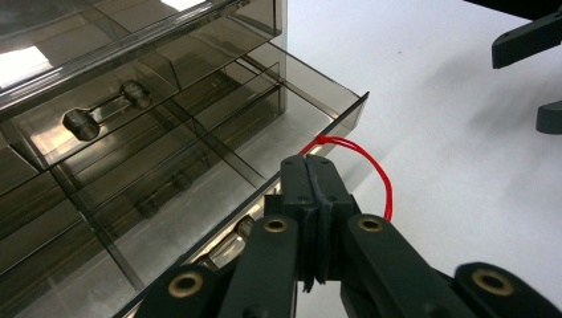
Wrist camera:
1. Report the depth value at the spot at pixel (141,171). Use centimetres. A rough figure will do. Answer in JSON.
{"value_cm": 16}
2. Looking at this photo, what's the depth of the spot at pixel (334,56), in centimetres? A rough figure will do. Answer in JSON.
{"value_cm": 30}
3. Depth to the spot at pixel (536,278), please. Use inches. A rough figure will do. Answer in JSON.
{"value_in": 6}
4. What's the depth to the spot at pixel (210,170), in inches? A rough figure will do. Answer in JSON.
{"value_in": 8}
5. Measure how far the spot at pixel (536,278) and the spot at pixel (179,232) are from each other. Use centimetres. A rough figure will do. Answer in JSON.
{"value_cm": 21}
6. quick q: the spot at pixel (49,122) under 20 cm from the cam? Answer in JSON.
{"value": true}
